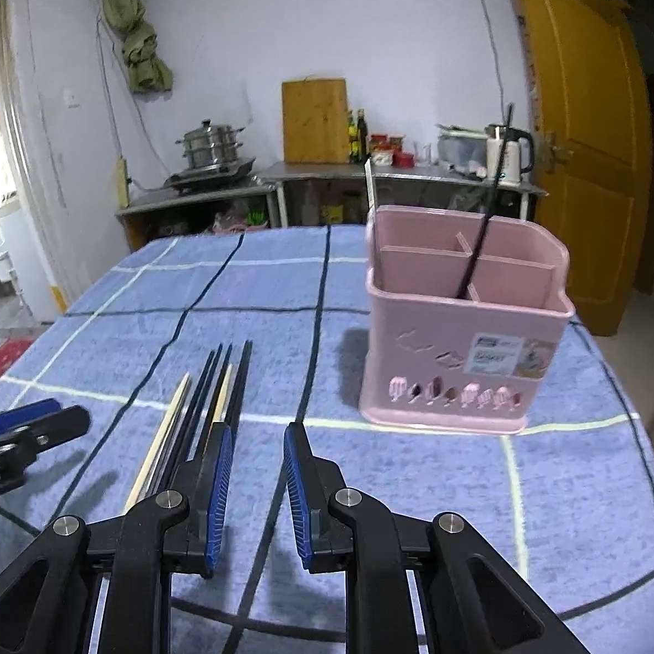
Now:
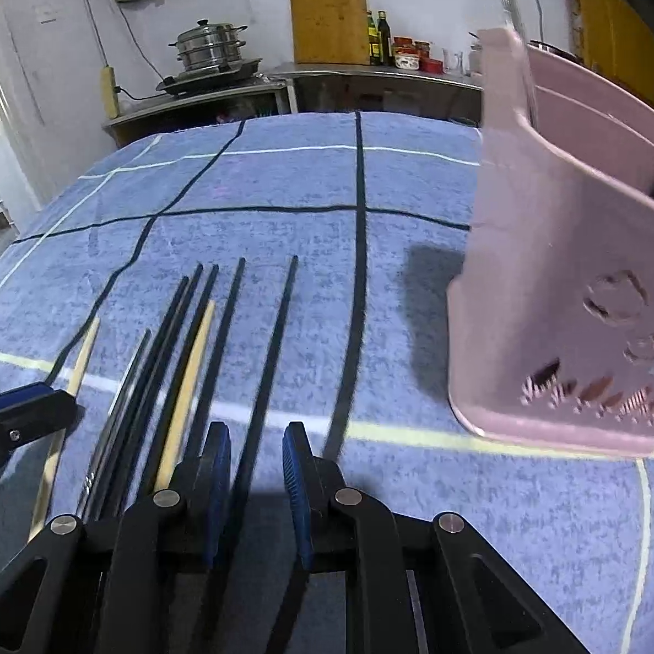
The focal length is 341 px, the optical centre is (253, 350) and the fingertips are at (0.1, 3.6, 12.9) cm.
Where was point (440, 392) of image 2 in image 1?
[354, 404]
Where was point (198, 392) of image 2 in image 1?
[225, 409]
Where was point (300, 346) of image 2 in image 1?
[280, 386]
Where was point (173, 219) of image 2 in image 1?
[200, 313]
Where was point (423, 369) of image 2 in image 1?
[346, 394]
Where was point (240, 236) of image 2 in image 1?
[244, 327]
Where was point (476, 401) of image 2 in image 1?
[371, 404]
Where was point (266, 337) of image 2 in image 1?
[262, 381]
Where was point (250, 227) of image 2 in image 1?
[251, 321]
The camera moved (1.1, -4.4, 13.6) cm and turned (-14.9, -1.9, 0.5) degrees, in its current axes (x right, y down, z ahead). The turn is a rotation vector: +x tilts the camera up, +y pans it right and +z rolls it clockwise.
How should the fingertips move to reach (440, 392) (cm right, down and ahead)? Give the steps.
Same point in image 1: (354, 404)
Lens distortion: large, but it mostly cancels out here
With the camera's turn undone = (354, 404) rotated by (14.9, 1.9, -0.5) degrees = (366, 314)
Parallax in y = 314 − 392 = -78 px
Pixels from centre = 314 − 350 = -36 px
Depth = (focal length × move down − pixels from centre × move ahead) ÷ parallax = (341 × (-4.4) − (-36) × 13.6) ÷ (-78) = (-1500.4 − (-489.6)) ÷ (-78) = -1010.8 ÷ (-78) = 13.0 cm
Right of the camera ≈ 8.1 cm
Down from the camera ≈ 1.8 cm
Offset = (right, down, depth) − fingertips = (8.1, 1.8, 13.0) − (0.1, 3.6, 12.9) = (8.0, -1.8, 0.1) cm
Would closing now pinch that exact spot? no
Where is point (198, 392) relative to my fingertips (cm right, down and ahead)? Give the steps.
Same point in image 1: (225, 409)
Lens distortion: small
With the camera's turn undone = (225, 409) rotated by (14.9, 1.9, -0.5) degrees = (237, 320)
Parallax in y = 320 − 392 = -72 px
Pixels from centre = 320 − 350 = -30 px
Depth = (focal length × move down − pixels from centre × move ahead) ÷ parallax = (341 × (-4.4) − (-30) × 13.6) ÷ (-72) = (-1500.4 − (-408)) ÷ (-72) = -1092.4 ÷ (-72) = 15.2 cm
Right of the camera = (x − centre x) × depth ÷ focal length = (198 − 253) × 15.2 ÷ 341 = -2.5 cm
Down from the camera = (y − centre y) × depth ÷ focal length = (392 − 350) × 15.2 ÷ 341 = 1.9 cm
Offset = (right, down, depth) − fingertips = (-2.5, 1.9, 15.2) − (0.1, 3.6, 12.9) = (-2.6, -1.7, 2.3) cm
Would closing now pinch that exact spot? no
